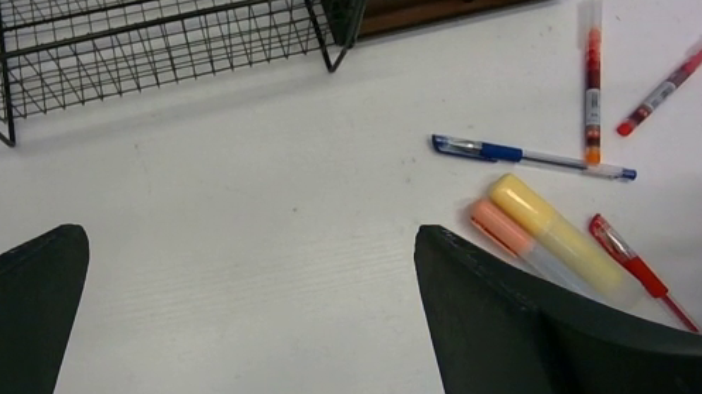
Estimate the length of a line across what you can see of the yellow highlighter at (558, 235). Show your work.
Real span ~ 12.2 cm
Opposite edges: (496, 182), (636, 301)
Span in the image = sqrt((636 - 496)**2 + (301 - 182)**2) = 184 px
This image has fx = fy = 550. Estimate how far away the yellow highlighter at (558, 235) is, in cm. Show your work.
Distance from the camera = focal length * real span / span in the image = 550 * 12.2 / 184 = 36.5 cm
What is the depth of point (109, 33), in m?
0.324
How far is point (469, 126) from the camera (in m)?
0.413
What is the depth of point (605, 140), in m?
0.409
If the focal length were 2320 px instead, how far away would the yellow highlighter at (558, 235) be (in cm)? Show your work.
Distance from the camera = focal length * real span / span in the image = 2320 * 12.2 / 184 = 153.8 cm
